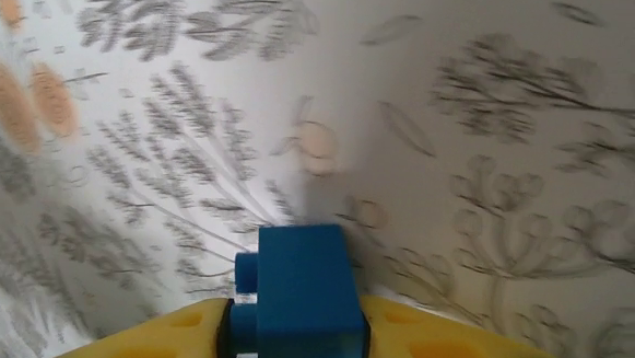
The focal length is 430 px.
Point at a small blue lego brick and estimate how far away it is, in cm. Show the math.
Location: (303, 313)
Edge pixels: (231, 321), (364, 321)
Size in the image = 364 - 231 = 133 px
Physical size ≈ 2.6 cm
Depth = focal length · physical size / size in the image = 430 · 2.6 / 133 = 8.4 cm
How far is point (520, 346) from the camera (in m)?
0.067
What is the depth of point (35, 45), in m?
0.155
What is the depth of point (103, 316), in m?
0.222
